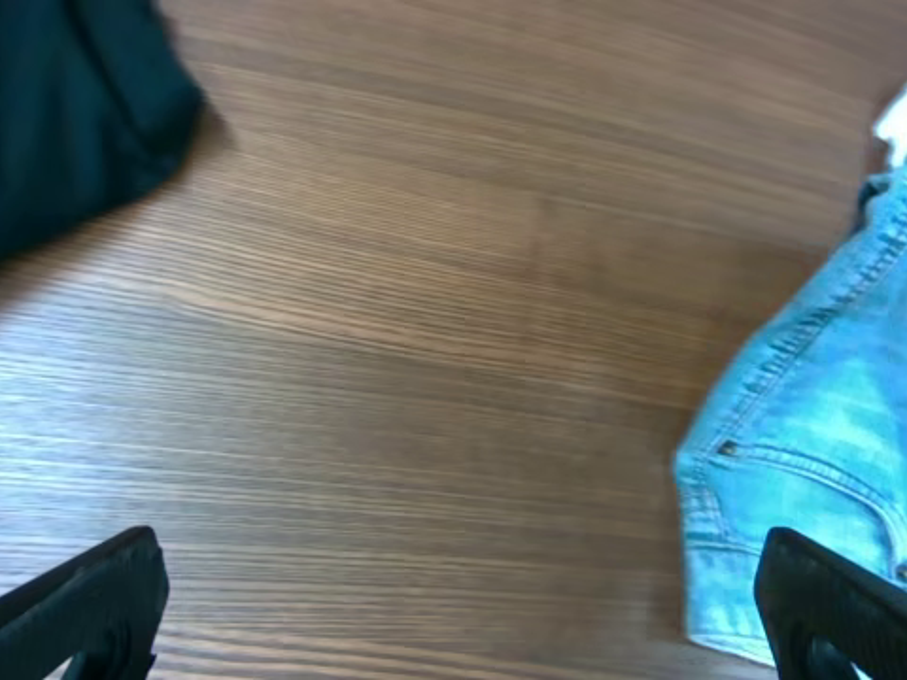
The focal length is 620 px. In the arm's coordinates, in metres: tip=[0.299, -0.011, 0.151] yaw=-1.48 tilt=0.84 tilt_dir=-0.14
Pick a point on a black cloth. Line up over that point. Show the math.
Black cloth: at (31, 95)
Spot straight below the gripper: (362, 564)
Gap right in the picture ≈ -0.140 m
Gap up in the picture ≈ 0.164 m
Picture right, in the arm's axes = (cos(yaw), sin(yaw)) = (cos(-1.48), sin(-1.48)) = (0.091, -0.996)
Picture up, in the arm's axes = (-sin(yaw), cos(yaw)) = (0.996, 0.091)
Move = gap right × picture right + gap up × picture up = -0.140 × (0.091, -0.996) + 0.164 × (0.996, 0.091) = (0.151, 0.154) m
Goal = tip + move = (0.299, -0.011) + (0.151, 0.154) = (0.450, 0.143) m
Distance to move = √(0.151² + 0.154²) = 0.216 m
Lined up before the move (within 0.02 m)? 0.216 ≥ 0.02, so no
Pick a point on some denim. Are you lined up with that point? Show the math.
Denim: at (877, 437)
Spot straight below the gripper: (362, 564)
Gap right in the picture ≈ 0.250 m
Gap up in the picture ≈ 0.061 m
Picture right, in the arm's axes = (cos(yaw), sin(yaw)) = (cos(-1.48), sin(-1.48)) = (0.091, -0.996)
Picture up, in the arm's axes = (-sin(yaw), cos(yaw)) = (0.996, 0.091)
Move = gap right × picture right + gap up × picture up = 0.250 × (0.091, -0.996) + 0.061 × (0.996, 0.091) = (0.084, -0.243) m
Goal = tip + move = (0.299, -0.011) + (0.084, -0.243) = (0.383, -0.254) m
Distance to move = √(0.084² + (-0.243)²) = 0.257 m
Lined up (within 0.02 m)? 0.257 ≥ 0.02, so no
